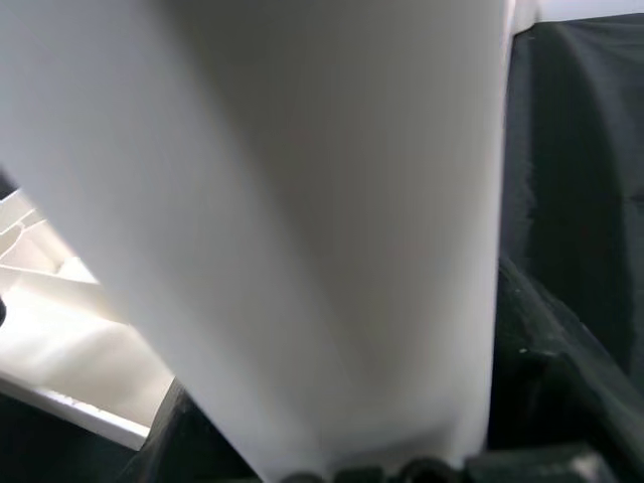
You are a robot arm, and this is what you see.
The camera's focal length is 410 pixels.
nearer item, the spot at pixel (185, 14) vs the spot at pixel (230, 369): spot at pixel (185, 14)
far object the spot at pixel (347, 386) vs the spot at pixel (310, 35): spot at pixel (347, 386)
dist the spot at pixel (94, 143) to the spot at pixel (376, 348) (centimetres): 4.4
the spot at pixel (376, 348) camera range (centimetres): 5.8
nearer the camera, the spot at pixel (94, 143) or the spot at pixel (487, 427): spot at pixel (94, 143)
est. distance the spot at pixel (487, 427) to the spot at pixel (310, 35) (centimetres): 6.5
